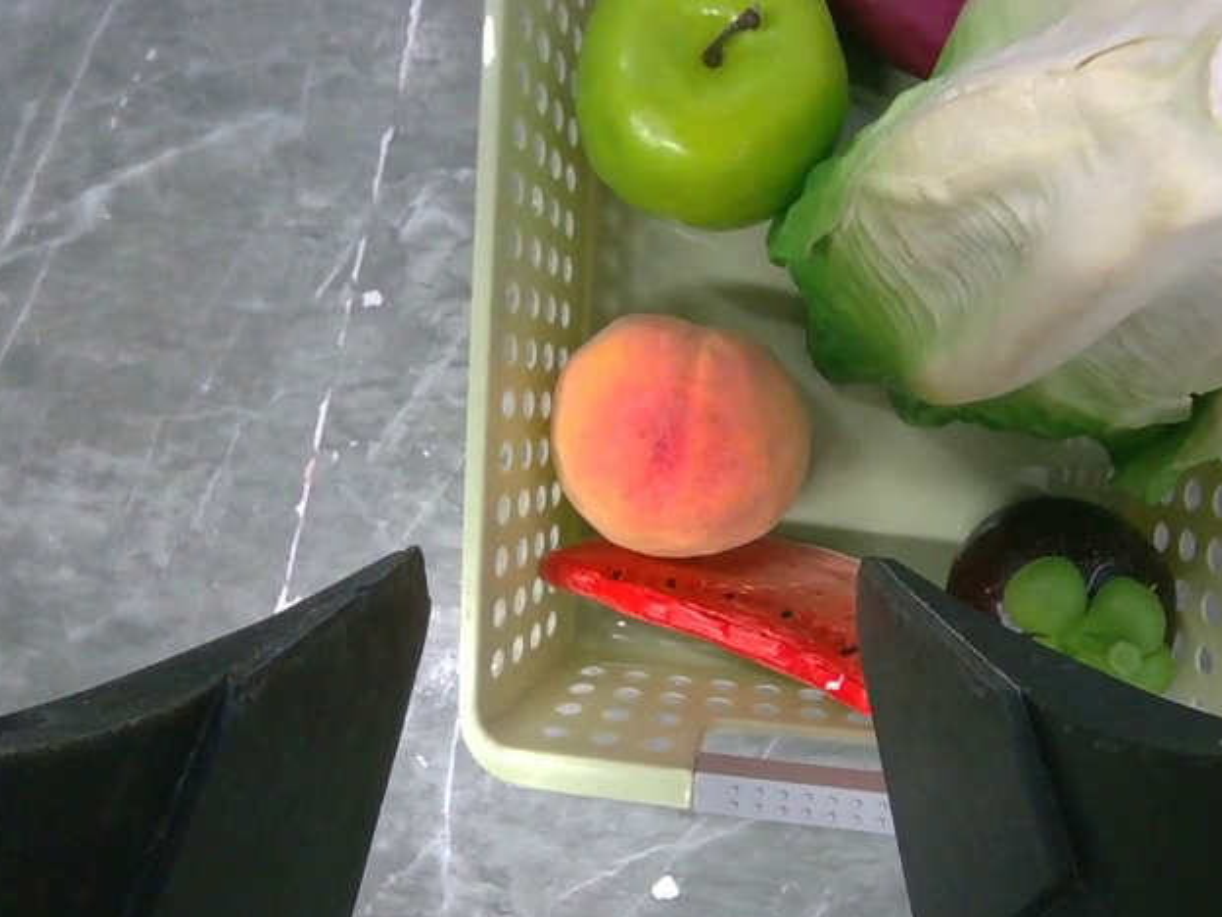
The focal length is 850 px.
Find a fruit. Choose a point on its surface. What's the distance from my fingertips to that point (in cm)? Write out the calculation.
Where the fingertips would meet: at (642, 573), depth ≈ 14.9 cm
Fruit: at (709, 87), depth ≈ 22.3 cm
Forward = object depth - fingertip depth = 22.3 - 14.9 = 7.4 cm
Right of the fingertips ≈ 1.5 cm
Down from the fingertips ≈ -11.9 cm
Total distance = sqrt(forward^2 + right^2 + down^2) = sqrt(7.4^2 + 1.5^2 + (-11.9)^2) = 14.1 cm
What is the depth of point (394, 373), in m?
0.315
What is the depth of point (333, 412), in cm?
31.9
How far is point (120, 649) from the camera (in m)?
0.338
